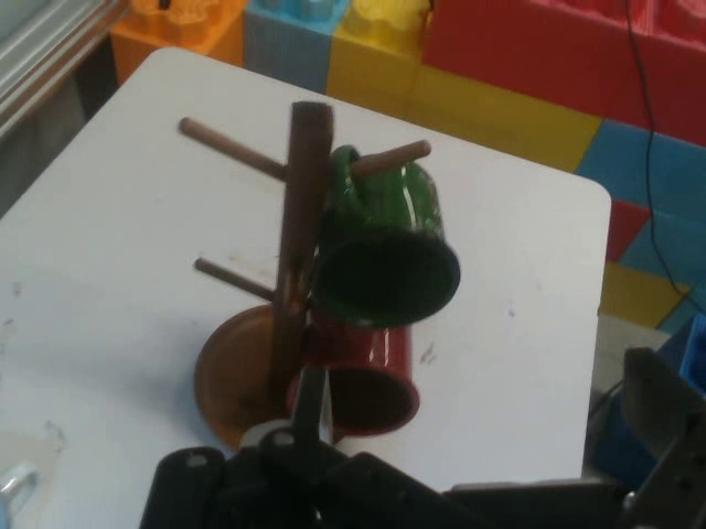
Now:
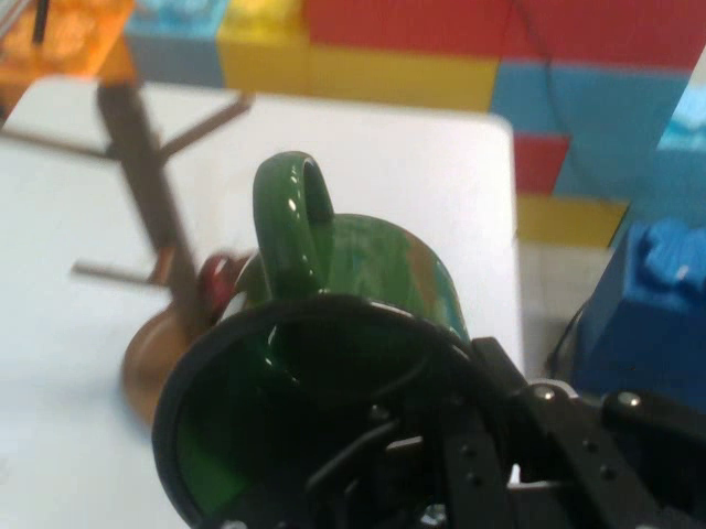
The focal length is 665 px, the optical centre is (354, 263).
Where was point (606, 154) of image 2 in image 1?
[683, 237]
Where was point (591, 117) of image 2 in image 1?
[680, 198]
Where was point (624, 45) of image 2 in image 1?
out of view
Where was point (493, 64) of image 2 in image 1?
[596, 123]
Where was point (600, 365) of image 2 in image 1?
[630, 444]
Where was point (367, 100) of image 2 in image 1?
[461, 131]
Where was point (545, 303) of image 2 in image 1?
hidden
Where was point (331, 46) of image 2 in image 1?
[441, 72]
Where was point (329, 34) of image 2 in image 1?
[442, 61]
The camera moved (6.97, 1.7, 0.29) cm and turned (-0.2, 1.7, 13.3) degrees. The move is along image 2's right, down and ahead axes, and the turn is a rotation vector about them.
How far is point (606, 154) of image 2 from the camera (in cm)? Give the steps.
In image 1: (683, 237)
Lens distortion: small
With the camera's turn undone = (683, 237) rotated by (0.2, -1.7, -13.3) degrees = (644, 163)
Shift in x = 644 - 606 = 38 px
Pixels from centre = 644 - 354 = 290 px
Depth = (focal length · move right - pixels from centre · move ahead) / shift = (665 · 6.97 - 290 · 0.29) / 38 = (4635.05 - 84.1) / 38 = 4550.95 / 38 = 119.8 cm
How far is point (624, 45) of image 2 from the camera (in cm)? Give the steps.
In image 1: out of view, so can't triangulate
Depth by eye ≈ 101.7 cm
